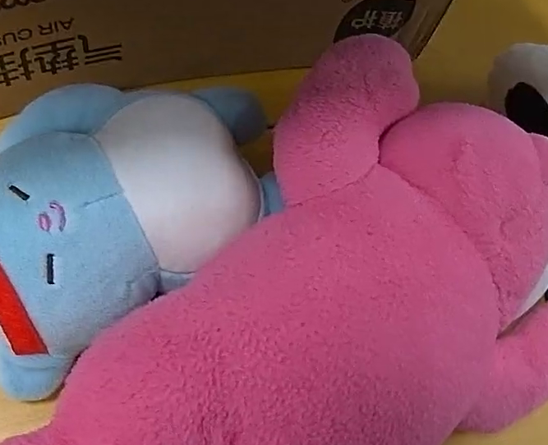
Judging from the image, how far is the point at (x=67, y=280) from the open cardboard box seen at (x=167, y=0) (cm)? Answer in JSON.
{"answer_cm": 19.8}
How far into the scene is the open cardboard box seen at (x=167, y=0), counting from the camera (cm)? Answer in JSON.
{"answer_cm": 30.3}
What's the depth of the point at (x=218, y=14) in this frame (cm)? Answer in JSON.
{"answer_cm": 33.2}
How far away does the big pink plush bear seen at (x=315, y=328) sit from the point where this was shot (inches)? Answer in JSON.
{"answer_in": 7.8}
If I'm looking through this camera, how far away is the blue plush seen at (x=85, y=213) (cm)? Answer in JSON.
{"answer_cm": 21.4}
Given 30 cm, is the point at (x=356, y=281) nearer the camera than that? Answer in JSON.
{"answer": true}
